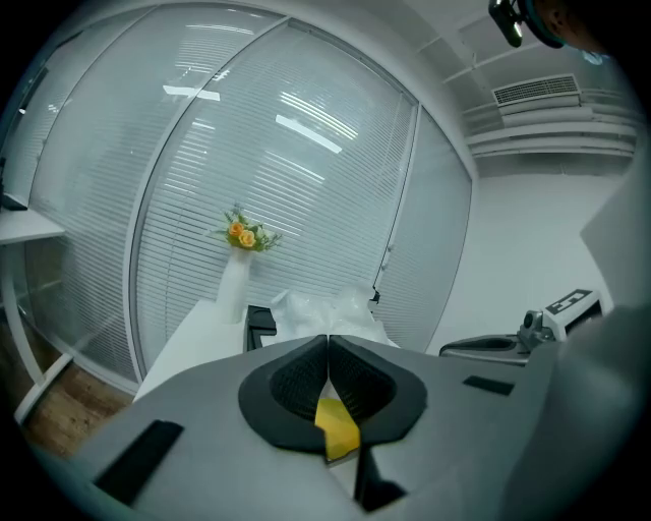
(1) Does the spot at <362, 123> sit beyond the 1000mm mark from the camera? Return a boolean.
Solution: False
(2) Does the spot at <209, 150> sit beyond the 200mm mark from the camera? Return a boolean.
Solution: True
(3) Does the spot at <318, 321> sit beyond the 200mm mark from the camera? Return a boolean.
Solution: False
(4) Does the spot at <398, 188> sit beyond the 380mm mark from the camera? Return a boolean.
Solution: True
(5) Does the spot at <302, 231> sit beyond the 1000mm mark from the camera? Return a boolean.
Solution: False
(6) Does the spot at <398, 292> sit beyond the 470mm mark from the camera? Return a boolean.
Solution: True
